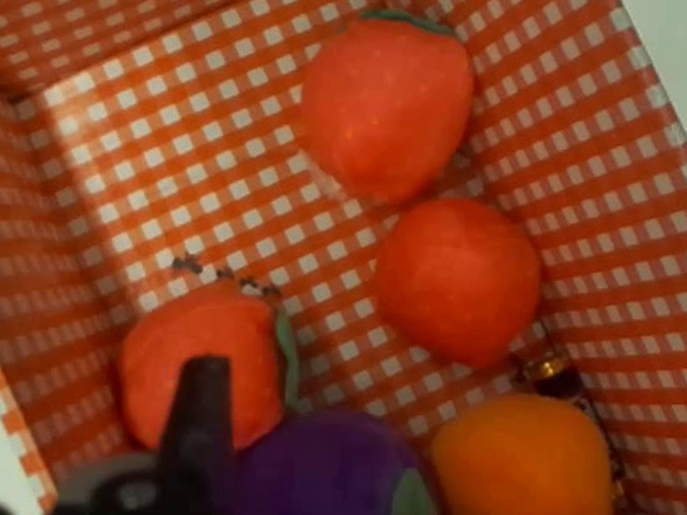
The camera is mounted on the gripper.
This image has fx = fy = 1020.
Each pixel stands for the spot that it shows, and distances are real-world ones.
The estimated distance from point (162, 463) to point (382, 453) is 159 millimeters.
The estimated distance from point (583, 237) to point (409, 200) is 62 millimeters.
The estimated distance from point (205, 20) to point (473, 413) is 151 millimeters.
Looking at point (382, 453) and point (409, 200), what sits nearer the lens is point (382, 453).
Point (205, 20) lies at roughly 328 millimeters from the camera.
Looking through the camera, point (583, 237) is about 297 millimeters away.
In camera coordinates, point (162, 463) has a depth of 123 millimeters.
